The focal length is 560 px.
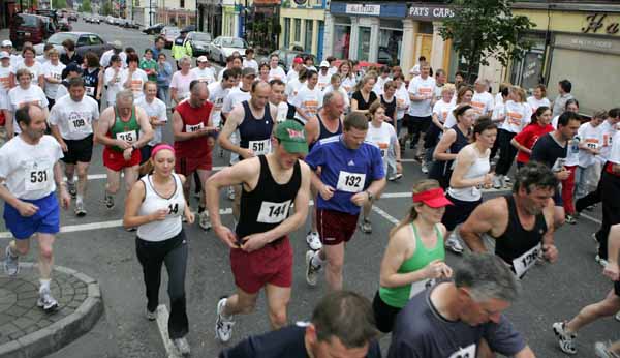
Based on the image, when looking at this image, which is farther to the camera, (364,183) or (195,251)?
(195,251)

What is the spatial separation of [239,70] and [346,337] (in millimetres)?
8666

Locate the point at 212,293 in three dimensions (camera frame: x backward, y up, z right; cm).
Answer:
(-571, -116, -99)

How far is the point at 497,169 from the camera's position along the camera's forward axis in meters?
11.0

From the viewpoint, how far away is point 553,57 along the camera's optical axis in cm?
2141

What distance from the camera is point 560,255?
755 cm

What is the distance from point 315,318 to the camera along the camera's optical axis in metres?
2.33

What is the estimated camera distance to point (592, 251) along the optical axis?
304 inches

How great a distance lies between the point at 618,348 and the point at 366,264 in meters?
2.83

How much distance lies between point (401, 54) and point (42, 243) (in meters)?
28.9

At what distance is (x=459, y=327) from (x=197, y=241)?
15.7ft

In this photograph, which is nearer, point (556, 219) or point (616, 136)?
point (556, 219)

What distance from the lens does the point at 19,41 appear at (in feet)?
102

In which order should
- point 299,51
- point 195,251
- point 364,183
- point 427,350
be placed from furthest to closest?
1. point 299,51
2. point 195,251
3. point 364,183
4. point 427,350

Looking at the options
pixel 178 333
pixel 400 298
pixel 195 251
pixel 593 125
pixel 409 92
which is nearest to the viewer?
pixel 400 298

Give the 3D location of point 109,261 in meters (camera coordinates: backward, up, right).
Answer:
(-6.33, -0.92, -2.26)

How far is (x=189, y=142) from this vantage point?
7422 millimetres

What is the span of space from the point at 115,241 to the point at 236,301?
310 cm

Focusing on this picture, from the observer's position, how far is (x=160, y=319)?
512 centimetres

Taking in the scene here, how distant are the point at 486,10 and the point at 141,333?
45.0ft

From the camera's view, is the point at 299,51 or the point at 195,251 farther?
the point at 299,51

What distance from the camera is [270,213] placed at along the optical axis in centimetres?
418

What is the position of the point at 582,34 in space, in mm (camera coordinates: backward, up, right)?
(-20062, 5136, 9701)
